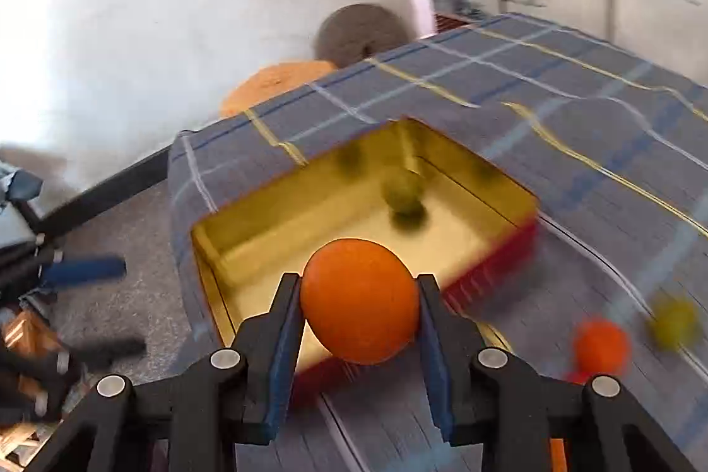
Is the orange @ column 358, row 293 small enough across to fit a 8 centimetres opening? Reply YES or NO.
=> YES.
